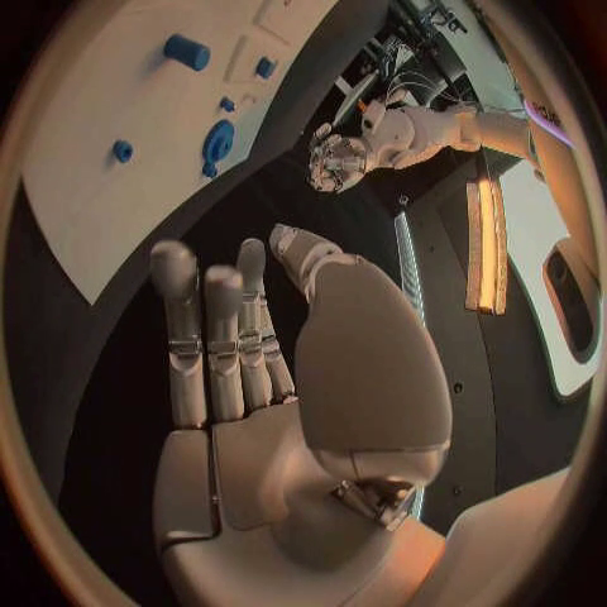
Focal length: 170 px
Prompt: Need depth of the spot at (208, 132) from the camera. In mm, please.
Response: In this image, the depth of the spot at (208, 132) is roughly 171 mm.

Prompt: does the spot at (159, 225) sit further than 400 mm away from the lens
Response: No.

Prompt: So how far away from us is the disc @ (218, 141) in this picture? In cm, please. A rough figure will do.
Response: The range from the camera to the disc @ (218, 141) is 19 cm.

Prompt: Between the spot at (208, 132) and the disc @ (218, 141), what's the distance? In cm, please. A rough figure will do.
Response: The distance from the spot at (208, 132) to the disc @ (218, 141) is 2 cm.

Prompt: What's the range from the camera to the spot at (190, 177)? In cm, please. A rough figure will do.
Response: Seen from the camera, the spot at (190, 177) lies at a depth of 20 cm.

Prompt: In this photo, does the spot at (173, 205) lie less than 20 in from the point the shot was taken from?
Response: Yes.

